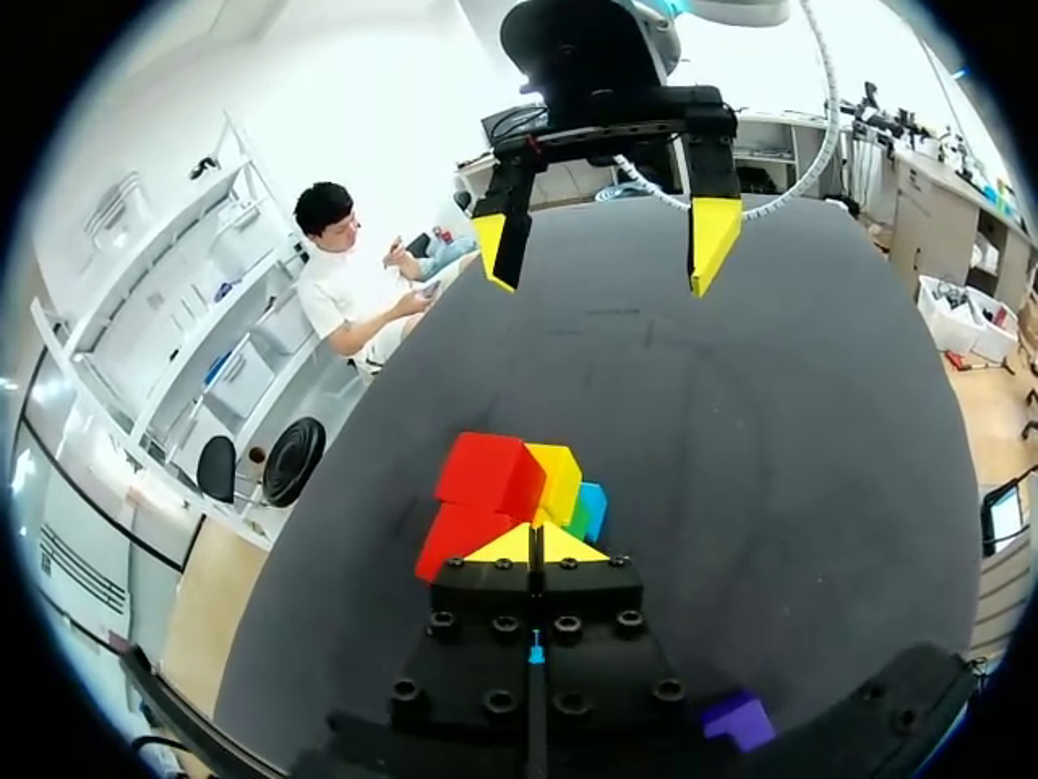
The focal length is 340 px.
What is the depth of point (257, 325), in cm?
102.1
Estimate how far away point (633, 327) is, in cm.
32.4
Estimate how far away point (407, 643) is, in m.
0.191
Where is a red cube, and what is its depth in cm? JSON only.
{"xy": [492, 474], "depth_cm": 12.2}
